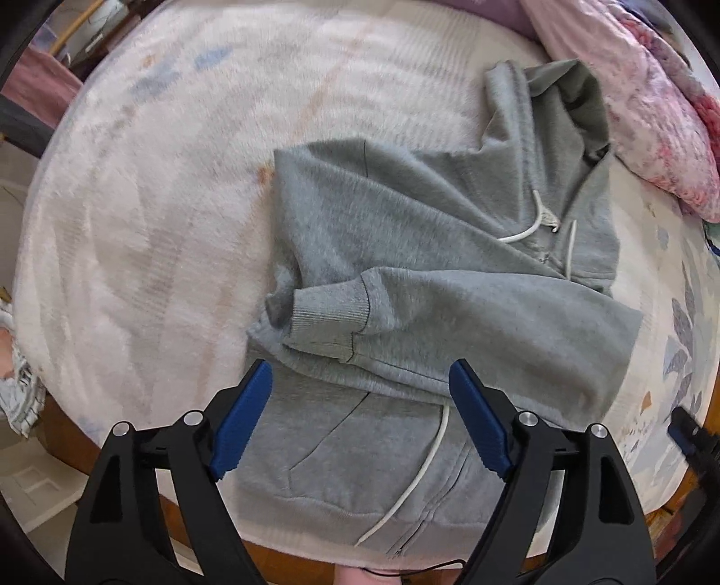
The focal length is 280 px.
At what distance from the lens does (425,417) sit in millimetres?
233

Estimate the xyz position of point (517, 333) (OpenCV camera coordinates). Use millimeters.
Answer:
(140, 39, 215)

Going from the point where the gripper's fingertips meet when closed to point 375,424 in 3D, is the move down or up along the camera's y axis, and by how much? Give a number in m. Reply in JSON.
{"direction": "down", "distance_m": 0.088}

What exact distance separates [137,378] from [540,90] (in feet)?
2.032

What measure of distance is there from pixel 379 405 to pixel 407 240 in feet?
0.493

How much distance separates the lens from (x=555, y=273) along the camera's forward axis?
0.243m

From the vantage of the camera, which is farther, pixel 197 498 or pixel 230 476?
pixel 230 476

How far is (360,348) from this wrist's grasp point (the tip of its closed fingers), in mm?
102

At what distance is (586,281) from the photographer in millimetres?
240

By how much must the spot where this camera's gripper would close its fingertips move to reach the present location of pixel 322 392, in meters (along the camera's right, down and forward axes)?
(-0.033, 0.056, 0.101)

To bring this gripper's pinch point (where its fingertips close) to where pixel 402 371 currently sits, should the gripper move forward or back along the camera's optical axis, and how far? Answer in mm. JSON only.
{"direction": "forward", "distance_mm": 103}

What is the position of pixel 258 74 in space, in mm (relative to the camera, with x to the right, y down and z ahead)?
(-128, -270, 249)

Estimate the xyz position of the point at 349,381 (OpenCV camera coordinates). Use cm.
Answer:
(-1.0, 7.9, 23.1)

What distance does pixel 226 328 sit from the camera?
0.787 ft

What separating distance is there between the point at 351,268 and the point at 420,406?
14.1 cm

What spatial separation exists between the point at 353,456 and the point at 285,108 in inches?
14.45

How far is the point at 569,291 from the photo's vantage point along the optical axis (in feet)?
0.731

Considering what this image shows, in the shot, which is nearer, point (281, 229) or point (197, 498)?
point (197, 498)

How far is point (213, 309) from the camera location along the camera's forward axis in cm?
24.0

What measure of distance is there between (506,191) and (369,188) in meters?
0.141

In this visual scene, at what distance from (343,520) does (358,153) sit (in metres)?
0.377

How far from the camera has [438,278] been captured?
0.223 meters

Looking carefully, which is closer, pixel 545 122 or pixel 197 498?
pixel 197 498

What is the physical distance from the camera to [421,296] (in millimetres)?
228

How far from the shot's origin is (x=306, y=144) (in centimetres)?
23.5
